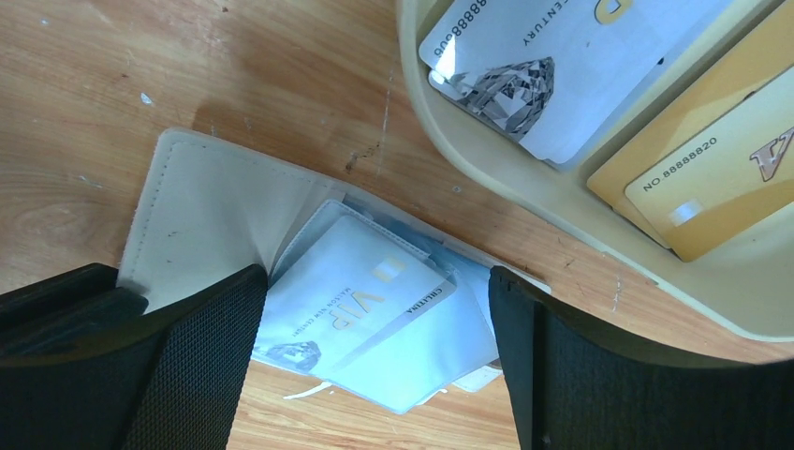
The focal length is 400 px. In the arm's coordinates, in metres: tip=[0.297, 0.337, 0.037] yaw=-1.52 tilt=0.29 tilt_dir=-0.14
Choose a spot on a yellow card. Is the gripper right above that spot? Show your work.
Yellow card: at (718, 185)
Where the gripper would land: (376, 275)
Error right in the picture ≈ 0.120 m
Error up in the picture ≈ 0.033 m
Picture right, in the arm's axes = (cos(yaw), sin(yaw)) = (cos(-1.52), sin(-1.52)) = (0.051, -0.999)
Picture up, in the arm's axes = (-sin(yaw), cos(yaw)) = (0.999, 0.051)
Move = error right * picture right + error up * picture up = 0.120 * (0.051, -0.999) + 0.033 * (0.999, 0.051) = (0.039, -0.118) m
Goal = tip + move = (0.297, 0.337) + (0.039, -0.118) = (0.336, 0.219) m
Distance to move = sqrt(0.039^2 + (-0.118)^2) = 0.124 m
Lined up (within 0.02 m)? 0.124 >= 0.02, so no
